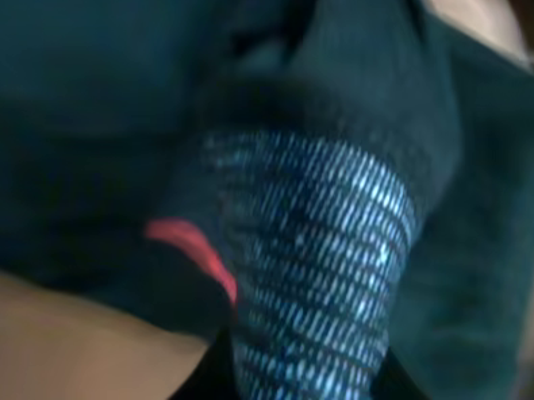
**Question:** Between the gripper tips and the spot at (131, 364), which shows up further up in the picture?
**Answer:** the gripper tips

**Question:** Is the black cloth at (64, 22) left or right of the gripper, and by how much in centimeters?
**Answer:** left by 12.2 cm

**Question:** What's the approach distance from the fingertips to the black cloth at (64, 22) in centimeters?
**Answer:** 16.0 cm

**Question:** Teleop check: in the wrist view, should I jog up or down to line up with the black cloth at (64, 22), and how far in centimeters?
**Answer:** up by 4.0 cm

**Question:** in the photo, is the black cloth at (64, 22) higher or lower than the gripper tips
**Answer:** higher

